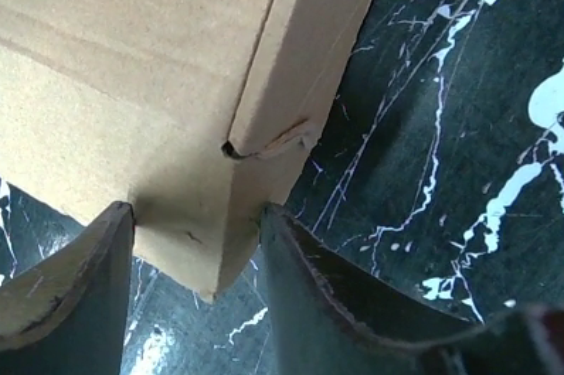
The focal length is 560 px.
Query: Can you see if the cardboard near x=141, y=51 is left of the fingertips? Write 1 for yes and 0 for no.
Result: 1
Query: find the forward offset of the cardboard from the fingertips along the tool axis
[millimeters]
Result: Roughly 21 millimetres.
